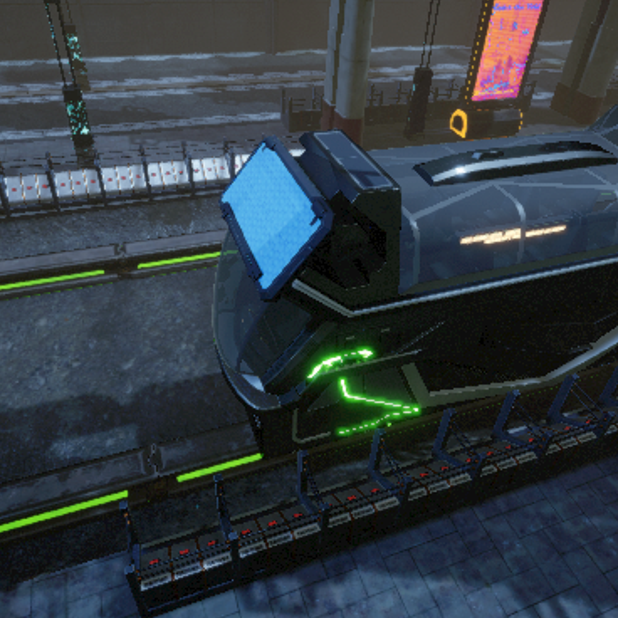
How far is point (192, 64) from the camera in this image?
25.5 m

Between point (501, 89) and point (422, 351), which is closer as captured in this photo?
point (422, 351)

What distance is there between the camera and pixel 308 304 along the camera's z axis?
6.61m

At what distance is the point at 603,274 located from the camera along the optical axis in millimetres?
8292

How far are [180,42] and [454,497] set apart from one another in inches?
1015

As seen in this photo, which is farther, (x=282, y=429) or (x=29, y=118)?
(x=29, y=118)

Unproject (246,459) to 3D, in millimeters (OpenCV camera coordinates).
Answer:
(-1132, 2735, 9947)

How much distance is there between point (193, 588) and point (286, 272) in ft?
14.0

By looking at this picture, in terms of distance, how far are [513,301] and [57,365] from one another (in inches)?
372

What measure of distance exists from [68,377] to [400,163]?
8176mm

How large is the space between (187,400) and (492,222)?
696cm

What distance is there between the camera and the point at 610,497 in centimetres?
863

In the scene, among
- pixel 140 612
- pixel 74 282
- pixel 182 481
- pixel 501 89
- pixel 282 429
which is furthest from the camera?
pixel 501 89

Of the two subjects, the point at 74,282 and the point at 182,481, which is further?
the point at 74,282

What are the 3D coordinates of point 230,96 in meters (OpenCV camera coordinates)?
(-3.23, -8.90, 22.34)

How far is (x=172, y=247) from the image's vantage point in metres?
14.2

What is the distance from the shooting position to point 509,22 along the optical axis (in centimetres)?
3150

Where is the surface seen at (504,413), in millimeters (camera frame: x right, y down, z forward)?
(3271, 1739, 8897)

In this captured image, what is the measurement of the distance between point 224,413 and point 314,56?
2276 cm

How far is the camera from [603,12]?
1971 centimetres

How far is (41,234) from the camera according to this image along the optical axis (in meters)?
14.6

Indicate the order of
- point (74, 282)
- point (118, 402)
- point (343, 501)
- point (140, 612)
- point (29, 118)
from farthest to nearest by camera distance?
1. point (29, 118)
2. point (74, 282)
3. point (118, 402)
4. point (343, 501)
5. point (140, 612)

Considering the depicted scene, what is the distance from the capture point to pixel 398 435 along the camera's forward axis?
10680 mm
